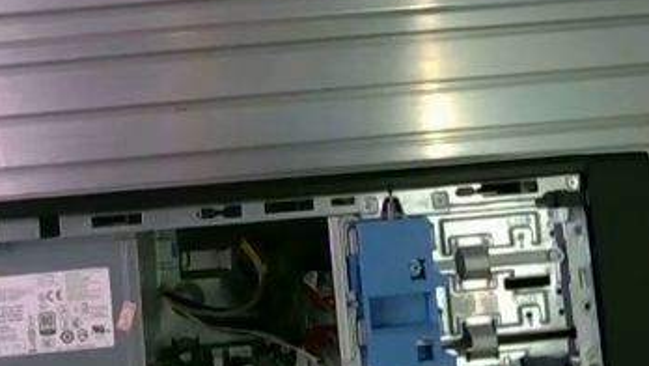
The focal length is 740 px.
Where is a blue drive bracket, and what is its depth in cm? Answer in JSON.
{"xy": [394, 277], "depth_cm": 39.2}
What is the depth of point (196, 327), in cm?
54.9
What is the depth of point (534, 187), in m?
0.401
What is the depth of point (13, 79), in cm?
57.2
